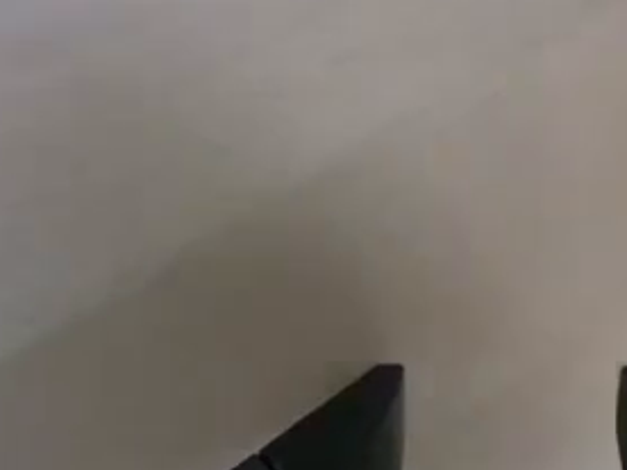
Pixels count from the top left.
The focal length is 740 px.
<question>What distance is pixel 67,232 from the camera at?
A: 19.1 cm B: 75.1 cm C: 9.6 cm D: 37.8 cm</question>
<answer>C</answer>
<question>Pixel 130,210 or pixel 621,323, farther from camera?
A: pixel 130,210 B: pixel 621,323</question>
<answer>B</answer>
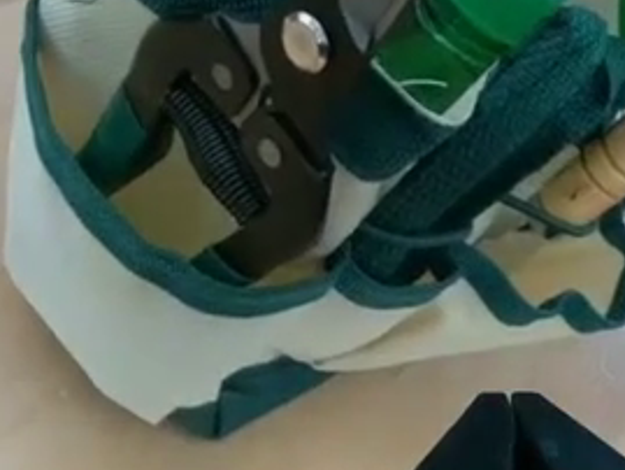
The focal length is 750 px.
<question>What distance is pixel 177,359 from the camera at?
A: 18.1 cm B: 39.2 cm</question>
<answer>A</answer>
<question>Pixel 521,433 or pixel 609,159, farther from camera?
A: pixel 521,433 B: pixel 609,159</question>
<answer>B</answer>
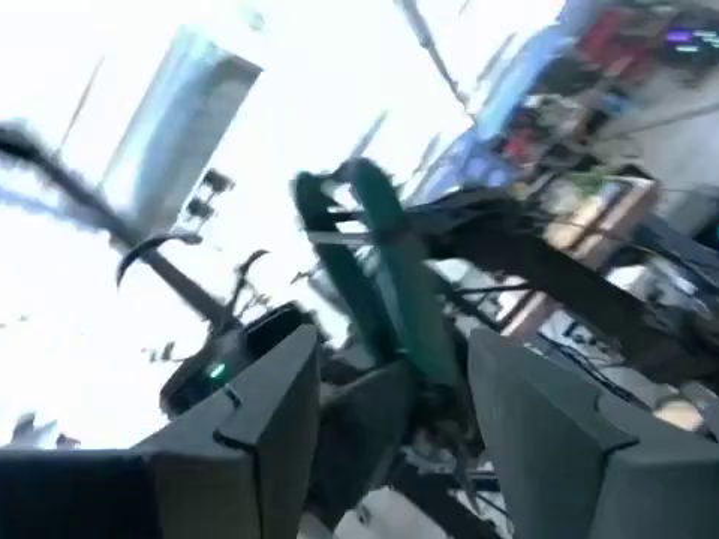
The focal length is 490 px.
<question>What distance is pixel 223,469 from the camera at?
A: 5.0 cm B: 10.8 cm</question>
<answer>A</answer>
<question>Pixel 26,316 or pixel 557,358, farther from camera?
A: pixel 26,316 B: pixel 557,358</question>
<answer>A</answer>
